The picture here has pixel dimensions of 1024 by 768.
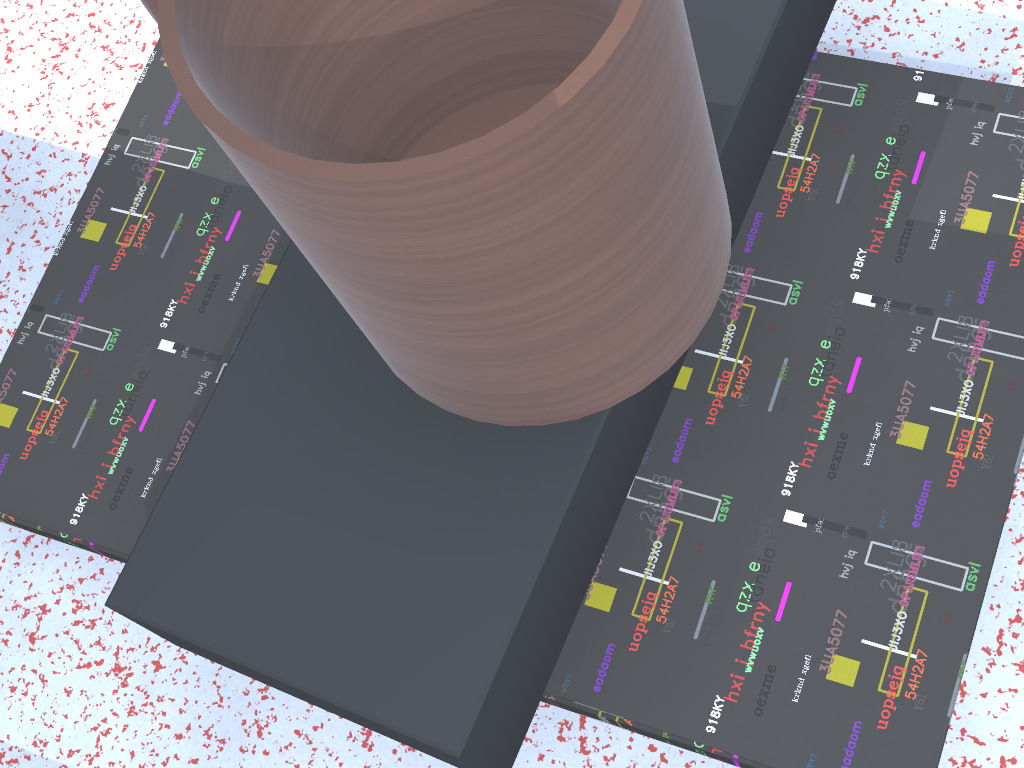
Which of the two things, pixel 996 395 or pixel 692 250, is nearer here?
pixel 692 250

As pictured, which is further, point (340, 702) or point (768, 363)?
point (768, 363)

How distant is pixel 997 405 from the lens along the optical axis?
0.343 meters

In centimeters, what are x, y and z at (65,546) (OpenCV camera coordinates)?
(-11.0, 4.0, 39.3)

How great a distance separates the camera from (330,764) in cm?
35.6

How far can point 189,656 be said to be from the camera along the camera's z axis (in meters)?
0.374

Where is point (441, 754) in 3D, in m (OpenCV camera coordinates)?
(-0.014, 0.074, 0.317)

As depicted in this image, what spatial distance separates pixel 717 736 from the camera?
1.081 ft

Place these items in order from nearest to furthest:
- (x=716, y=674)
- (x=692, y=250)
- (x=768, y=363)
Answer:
(x=692, y=250)
(x=716, y=674)
(x=768, y=363)

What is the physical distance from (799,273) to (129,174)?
178 mm

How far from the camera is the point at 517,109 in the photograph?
0.350 meters

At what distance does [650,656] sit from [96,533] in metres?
0.138

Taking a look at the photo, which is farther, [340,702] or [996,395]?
[996,395]

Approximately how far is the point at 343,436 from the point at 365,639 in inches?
1.74

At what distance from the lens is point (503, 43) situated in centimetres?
33.7

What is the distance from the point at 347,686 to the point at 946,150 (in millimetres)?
183

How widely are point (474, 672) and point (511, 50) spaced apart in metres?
0.131

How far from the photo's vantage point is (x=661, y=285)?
11.61 inches

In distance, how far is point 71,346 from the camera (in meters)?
0.404

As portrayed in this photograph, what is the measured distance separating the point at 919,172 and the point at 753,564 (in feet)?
0.331

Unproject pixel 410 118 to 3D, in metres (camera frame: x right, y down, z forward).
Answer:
(-0.022, -0.058, 0.346)

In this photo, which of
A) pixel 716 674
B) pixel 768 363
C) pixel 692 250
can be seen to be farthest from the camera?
pixel 768 363

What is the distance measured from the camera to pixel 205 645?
1.060ft
